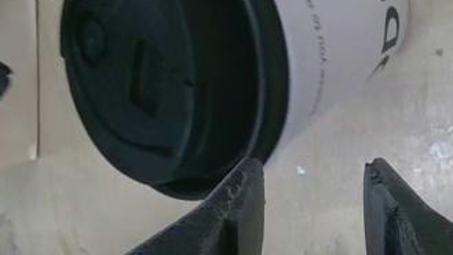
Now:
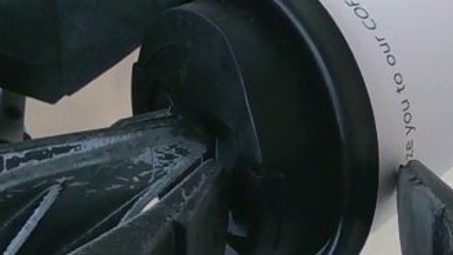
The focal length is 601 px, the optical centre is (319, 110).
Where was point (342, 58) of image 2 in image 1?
moved
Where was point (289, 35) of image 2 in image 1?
moved
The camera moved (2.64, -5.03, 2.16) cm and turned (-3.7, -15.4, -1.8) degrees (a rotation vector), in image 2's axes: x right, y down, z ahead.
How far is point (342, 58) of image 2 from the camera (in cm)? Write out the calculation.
Same point in image 1: it moved, so can't triangulate
Depth ≈ 13.7 cm
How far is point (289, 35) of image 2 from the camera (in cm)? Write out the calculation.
Same point in image 1: it moved, so can't triangulate
Depth ≈ 14.0 cm
